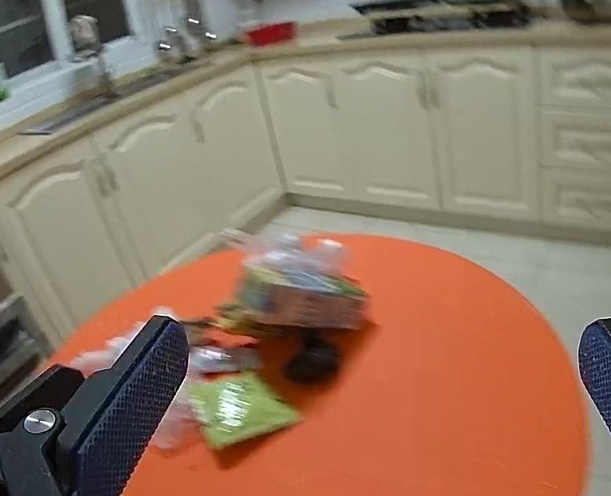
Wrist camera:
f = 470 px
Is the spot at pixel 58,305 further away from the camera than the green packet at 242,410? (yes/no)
yes
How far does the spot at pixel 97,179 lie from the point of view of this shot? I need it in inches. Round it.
59
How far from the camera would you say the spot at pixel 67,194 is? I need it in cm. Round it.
142
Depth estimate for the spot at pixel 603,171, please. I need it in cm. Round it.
133
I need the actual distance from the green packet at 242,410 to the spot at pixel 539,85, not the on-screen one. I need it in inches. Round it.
55
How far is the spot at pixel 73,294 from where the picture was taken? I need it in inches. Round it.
58
